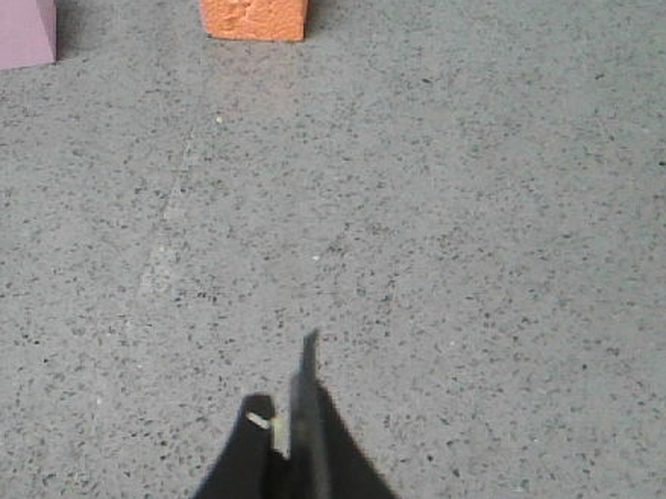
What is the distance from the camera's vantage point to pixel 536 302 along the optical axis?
0.324 meters

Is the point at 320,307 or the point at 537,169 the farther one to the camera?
the point at 537,169

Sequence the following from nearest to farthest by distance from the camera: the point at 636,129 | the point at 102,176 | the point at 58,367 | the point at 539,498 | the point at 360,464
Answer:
the point at 360,464 → the point at 539,498 → the point at 58,367 → the point at 102,176 → the point at 636,129

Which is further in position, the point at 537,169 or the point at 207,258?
the point at 537,169

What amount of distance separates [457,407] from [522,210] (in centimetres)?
11.2

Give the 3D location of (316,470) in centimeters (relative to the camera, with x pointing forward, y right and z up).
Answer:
(8.8, -0.2, -2.6)

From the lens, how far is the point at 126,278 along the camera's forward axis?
328 millimetres

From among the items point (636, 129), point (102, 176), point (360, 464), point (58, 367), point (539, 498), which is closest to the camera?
point (360, 464)

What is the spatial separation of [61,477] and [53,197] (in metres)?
0.147

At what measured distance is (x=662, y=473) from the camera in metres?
0.277

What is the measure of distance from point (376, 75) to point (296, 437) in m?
0.353

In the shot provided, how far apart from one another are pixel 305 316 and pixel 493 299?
0.080m

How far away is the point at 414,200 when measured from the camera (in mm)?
362

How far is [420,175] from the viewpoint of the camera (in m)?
0.374

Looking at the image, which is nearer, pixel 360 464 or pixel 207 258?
pixel 360 464

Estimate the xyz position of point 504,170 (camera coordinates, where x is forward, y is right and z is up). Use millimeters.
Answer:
(377, 84, 39)

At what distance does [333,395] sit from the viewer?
0.961 feet

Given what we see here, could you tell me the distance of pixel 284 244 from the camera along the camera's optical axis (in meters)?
0.342

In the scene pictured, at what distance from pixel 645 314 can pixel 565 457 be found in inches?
3.07

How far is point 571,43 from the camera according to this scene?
448 mm

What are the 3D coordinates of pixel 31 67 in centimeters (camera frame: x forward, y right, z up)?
(42.7, -17.7, 10.7)

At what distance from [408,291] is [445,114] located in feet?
0.403

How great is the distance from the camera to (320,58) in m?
0.436
